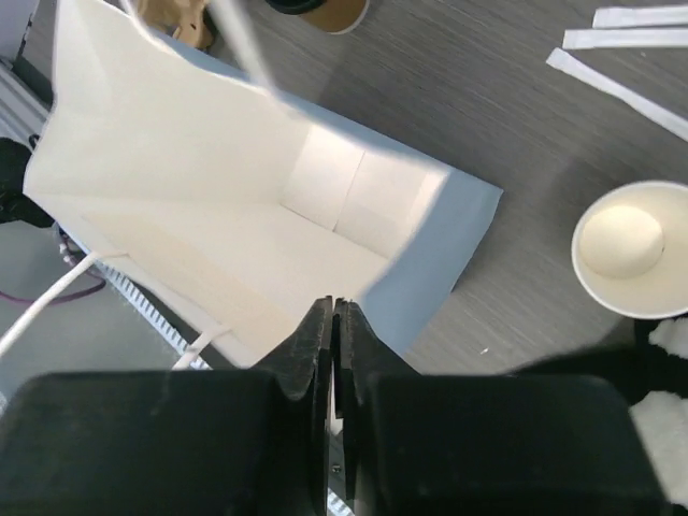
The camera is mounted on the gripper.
how far till the fingertips are even with the bag seen at (158, 190)
Use meters. 0.140 m
how far left-right is the bag seen at (158, 190) relative to the hand
Use meters. 0.128 m left
